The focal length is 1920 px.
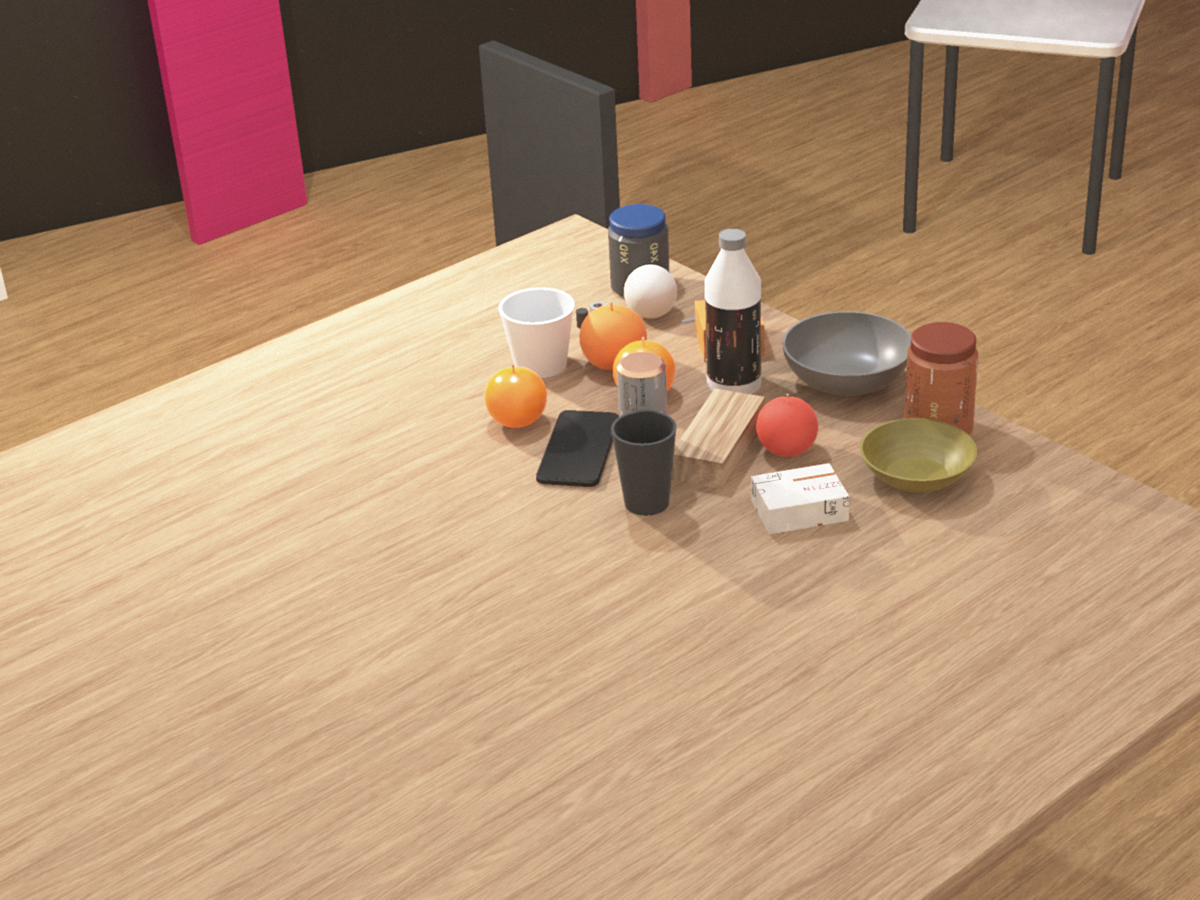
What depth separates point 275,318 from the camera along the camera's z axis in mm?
3940

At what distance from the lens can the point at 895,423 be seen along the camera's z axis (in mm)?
2127

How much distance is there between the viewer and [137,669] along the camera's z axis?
188.1cm

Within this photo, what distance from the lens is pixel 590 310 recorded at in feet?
8.016

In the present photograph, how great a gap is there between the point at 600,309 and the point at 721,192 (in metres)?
2.101

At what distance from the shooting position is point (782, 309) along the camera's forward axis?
387.0 cm

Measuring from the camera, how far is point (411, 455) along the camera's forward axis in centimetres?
218.4

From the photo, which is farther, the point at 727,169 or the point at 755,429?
the point at 727,169

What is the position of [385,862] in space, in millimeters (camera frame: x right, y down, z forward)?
(-183, 353, 1643)

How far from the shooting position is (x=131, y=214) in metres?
4.395

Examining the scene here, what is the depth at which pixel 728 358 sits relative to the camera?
7.318 ft

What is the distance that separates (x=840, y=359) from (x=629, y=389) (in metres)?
0.359

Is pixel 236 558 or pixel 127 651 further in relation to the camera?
pixel 236 558

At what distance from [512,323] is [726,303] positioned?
0.856 ft

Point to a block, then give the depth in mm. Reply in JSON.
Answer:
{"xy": [717, 439], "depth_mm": 2118}

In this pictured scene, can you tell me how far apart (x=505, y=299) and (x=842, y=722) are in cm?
77.5

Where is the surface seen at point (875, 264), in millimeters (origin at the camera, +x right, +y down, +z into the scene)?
(575, -387, 4014)

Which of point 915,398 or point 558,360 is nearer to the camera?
point 915,398

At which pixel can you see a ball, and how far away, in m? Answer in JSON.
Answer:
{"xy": [650, 291], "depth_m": 2.384}
